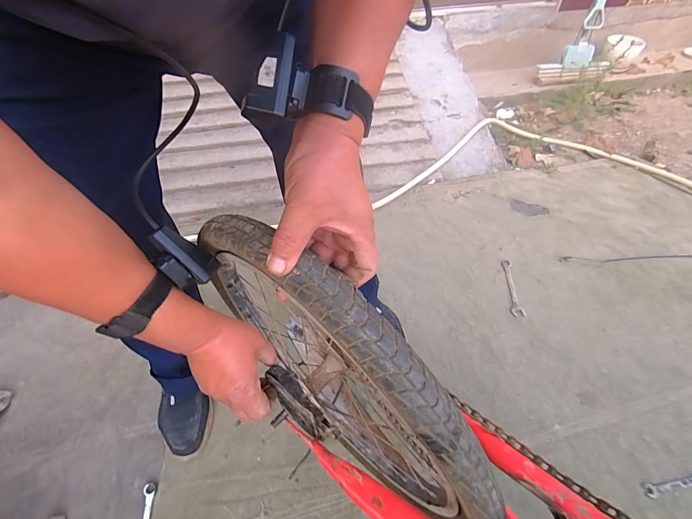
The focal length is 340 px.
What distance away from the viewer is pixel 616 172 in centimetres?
126.9

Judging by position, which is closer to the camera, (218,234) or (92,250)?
(92,250)

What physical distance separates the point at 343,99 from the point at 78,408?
89.5cm

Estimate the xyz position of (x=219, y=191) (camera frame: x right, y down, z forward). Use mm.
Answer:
(-435, -233, 1154)

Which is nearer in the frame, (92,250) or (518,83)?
(92,250)

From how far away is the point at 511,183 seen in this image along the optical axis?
4.090 feet

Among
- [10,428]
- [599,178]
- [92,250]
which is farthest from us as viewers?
[599,178]

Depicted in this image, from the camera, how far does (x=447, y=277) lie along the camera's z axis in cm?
98.2

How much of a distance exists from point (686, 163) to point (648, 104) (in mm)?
538

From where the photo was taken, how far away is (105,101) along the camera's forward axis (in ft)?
1.23

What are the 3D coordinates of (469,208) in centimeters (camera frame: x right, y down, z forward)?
(43.3, -17.8, 118.2)

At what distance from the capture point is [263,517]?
62.1 centimetres

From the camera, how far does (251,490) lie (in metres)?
0.65

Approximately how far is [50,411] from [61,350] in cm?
15.3

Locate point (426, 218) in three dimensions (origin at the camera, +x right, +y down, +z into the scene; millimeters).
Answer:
(278, -141, 1161)

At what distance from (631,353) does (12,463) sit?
4.426ft

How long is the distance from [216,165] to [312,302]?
3.601 feet

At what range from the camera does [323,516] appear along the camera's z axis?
2.030 feet

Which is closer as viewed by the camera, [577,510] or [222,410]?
[577,510]

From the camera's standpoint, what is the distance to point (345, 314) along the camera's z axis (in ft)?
0.80

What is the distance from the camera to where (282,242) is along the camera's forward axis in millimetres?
250

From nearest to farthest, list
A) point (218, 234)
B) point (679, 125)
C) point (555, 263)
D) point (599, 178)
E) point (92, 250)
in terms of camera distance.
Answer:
point (92, 250) → point (218, 234) → point (555, 263) → point (599, 178) → point (679, 125)

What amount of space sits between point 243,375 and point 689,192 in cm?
157.0
